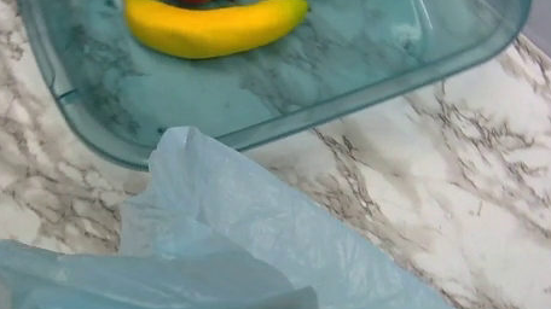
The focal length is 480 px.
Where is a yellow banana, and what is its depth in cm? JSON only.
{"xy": [190, 34], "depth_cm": 37.6}
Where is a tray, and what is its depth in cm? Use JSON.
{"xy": [392, 28], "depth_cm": 43.1}
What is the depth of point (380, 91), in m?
0.33
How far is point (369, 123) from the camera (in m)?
0.41
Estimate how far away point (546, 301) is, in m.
0.39
